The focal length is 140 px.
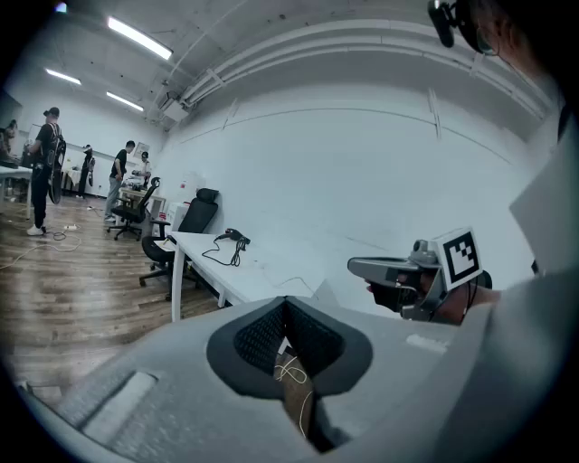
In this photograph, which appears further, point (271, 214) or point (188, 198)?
point (188, 198)

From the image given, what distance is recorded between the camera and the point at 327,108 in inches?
39.27

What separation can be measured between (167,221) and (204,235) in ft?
3.79

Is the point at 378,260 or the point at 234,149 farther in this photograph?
the point at 234,149

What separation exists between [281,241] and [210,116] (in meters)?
3.00

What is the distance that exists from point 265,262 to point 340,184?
28.98 inches

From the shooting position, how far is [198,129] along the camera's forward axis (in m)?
2.16

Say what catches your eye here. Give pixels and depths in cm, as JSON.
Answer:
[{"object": "hair dryer", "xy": [232, 235], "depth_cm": 109.1}]

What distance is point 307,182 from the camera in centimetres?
102.4

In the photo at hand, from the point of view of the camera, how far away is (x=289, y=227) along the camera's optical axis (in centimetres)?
105.1

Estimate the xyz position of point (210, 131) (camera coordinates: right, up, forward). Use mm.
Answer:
(-1356, 1724, 1881)

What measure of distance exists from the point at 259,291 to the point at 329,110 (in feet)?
4.96

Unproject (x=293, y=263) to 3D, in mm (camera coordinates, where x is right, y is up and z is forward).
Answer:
(40, -250, 998)

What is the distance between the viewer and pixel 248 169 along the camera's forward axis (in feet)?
4.33

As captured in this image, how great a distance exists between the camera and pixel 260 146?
4.221 ft

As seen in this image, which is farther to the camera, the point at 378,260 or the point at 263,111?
the point at 263,111

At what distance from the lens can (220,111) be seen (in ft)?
6.15

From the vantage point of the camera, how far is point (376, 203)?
2.611ft
